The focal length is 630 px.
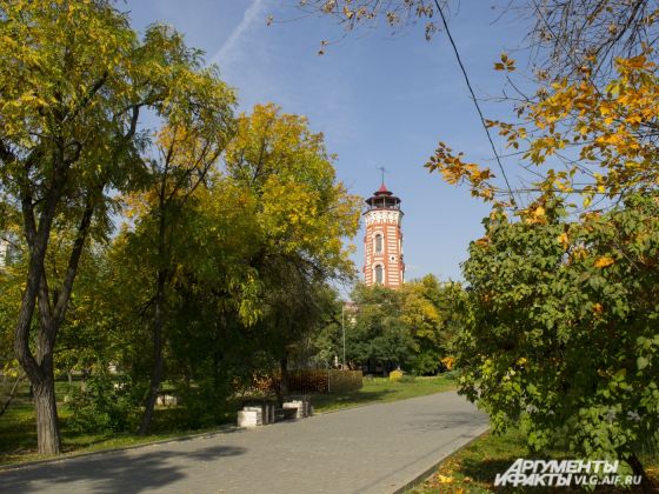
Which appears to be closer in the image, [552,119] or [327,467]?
[552,119]

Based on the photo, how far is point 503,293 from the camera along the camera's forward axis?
22.8 feet

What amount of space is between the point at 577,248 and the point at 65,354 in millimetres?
16428

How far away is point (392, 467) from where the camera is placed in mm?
10024

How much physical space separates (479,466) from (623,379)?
5.06 meters

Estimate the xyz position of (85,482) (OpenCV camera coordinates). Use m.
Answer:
(-3.50, 3.38, 9.05)

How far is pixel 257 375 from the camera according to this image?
20346 mm

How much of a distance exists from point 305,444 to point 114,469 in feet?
14.3

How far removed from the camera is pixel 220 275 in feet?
54.3

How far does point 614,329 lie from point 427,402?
72.0 ft

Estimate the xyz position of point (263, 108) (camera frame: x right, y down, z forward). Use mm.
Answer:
(-2350, -4888, 22284)

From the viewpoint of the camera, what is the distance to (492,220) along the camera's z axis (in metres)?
6.71

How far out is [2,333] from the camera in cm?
1655

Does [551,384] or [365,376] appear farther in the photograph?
[365,376]

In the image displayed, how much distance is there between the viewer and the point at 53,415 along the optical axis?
12737mm

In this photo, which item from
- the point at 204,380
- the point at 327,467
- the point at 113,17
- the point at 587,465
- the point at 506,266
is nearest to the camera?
the point at 587,465

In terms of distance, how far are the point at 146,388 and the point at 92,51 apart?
29.9ft

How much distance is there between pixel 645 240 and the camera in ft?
15.3

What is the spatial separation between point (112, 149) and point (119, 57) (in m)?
1.91

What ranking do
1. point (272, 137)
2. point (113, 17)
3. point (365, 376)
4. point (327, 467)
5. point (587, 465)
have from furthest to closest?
point (365, 376)
point (272, 137)
point (113, 17)
point (327, 467)
point (587, 465)

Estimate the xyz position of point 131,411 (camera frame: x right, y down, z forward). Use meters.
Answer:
(-5.17, 4.28, 16.48)

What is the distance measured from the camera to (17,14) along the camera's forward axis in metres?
11.4

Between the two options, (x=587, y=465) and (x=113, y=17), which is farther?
(x=113, y=17)
